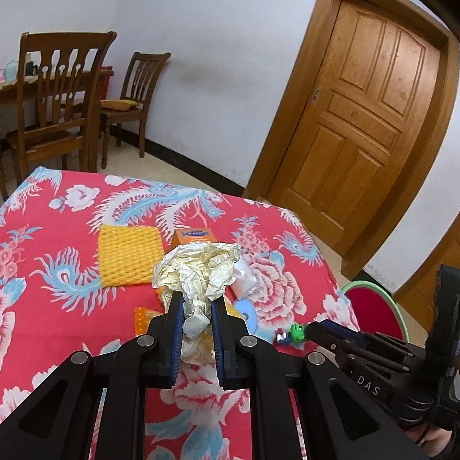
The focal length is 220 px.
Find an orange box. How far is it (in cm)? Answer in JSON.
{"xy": [182, 235], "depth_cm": 23.5}
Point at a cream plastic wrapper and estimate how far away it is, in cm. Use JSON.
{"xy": [197, 269], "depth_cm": 12.7}
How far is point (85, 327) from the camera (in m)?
0.175
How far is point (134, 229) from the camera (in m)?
0.261
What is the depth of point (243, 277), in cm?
23.9
